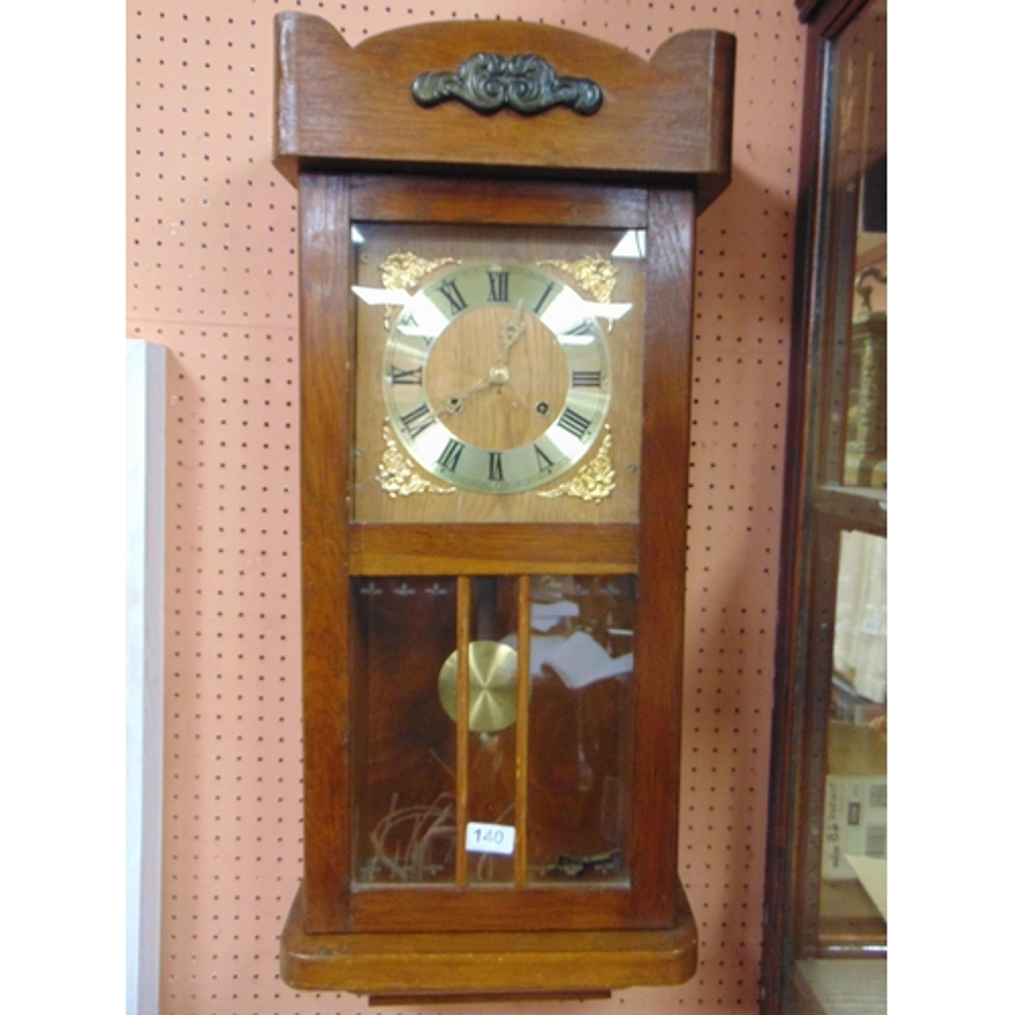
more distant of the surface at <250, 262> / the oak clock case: surface at <250, 262>
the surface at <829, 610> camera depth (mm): 989
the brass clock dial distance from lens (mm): 888
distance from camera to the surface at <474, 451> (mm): 887
